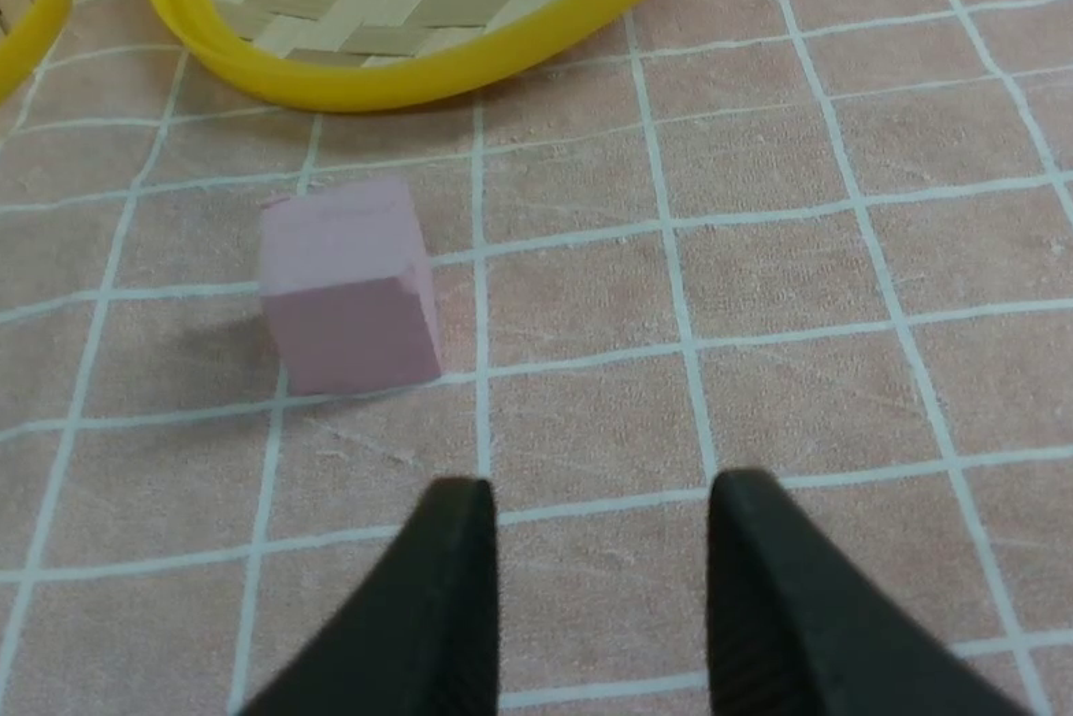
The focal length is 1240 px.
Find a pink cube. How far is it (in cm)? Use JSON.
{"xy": [345, 275], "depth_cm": 26.8}
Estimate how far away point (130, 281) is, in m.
0.327
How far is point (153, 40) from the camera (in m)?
0.416
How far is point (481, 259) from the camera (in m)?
0.316
